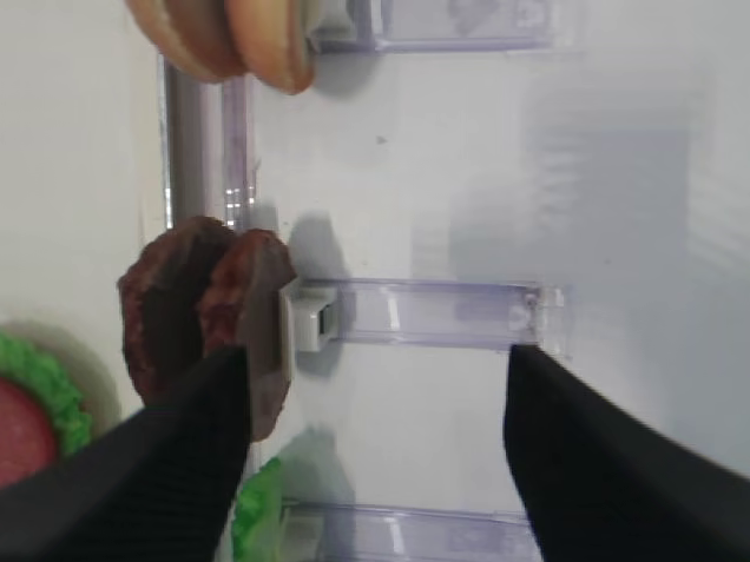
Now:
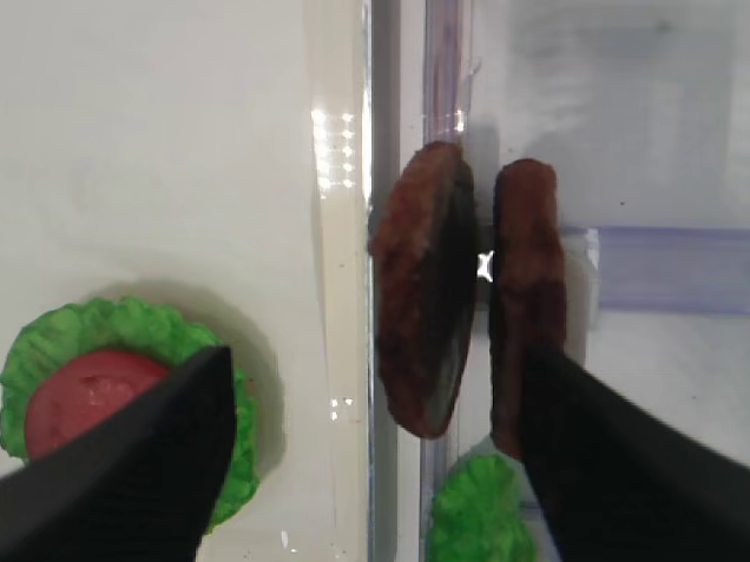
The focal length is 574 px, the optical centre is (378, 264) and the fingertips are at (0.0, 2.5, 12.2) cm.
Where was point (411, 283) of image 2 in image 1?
[135, 307]
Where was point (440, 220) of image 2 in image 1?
[176, 268]
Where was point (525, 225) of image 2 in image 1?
[222, 271]
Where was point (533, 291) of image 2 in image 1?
[212, 312]
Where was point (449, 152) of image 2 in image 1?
[196, 222]
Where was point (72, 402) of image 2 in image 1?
out of view
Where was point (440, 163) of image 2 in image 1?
[183, 229]
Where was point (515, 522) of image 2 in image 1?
[278, 514]
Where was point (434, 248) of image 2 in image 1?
[165, 286]
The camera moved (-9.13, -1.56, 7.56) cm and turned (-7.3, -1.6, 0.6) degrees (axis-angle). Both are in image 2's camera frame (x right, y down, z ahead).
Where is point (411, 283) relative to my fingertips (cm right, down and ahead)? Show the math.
Same point in image 1: (135, 307)
Lens distortion: small
Corrected for the turn = (135, 307) rotated by (7.3, 1.6, -0.6) degrees = (154, 236)
Parallax in x = 154 - 411 = -257 px
Pixels from centre = 154 - 378 = -224 px
Depth = (focal length * move right - pixels from centre * move ahead) / parallax = (574 * (-9.13) - (-224) * 7.56) / (-257) = (-5240.62 - (-1693.44)) / (-257) = -3547.18 / (-257) = 13.8 cm
Right of the camera = (x - centre x) * depth / focal length = (411 - 378) * 13.8 / 574 = 0.8 cm
Down from the camera = (y - centre y) * depth / focal length = (283 - 264) * 13.8 / 574 = 0.5 cm
From the fingertips = (right, down, depth) - fingertips = (0.8, 0.5, 13.8) - (0.0, 2.5, 12.2) = (0.8, -2.0, 1.6) cm
Is that point where the fingertips would close? no
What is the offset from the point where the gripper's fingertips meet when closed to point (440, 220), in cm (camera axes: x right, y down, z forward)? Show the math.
Same point in image 1: (176, 268)
Lens distortion: small
Corrected for the turn = (176, 268) rotated by (7.3, 1.6, -0.6) degrees = (192, 197)
Parallax in x = 192 - 440 = -248 px
Pixels from centre = 192 - 378 = -186 px
Depth = (focal length * move right - pixels from centre * move ahead) / parallax = (574 * (-9.13) - (-186) * 7.56) / (-248) = (-5240.62 - (-1406.16)) / (-248) = -3834.46 / (-248) = 15.5 cm
Right of the camera = (x - centre x) * depth / focal length = (440 - 378) * 15.5 / 574 = 1.7 cm
Down from the camera = (y - centre y) * depth / focal length = (220 - 264) * 15.5 / 574 = -1.2 cm
From the fingertips = (right, down, depth) - fingertips = (1.7, -1.2, 15.5) - (0.0, 2.5, 12.2) = (1.7, -3.7, 3.3) cm
Is that point where the fingertips would close? no
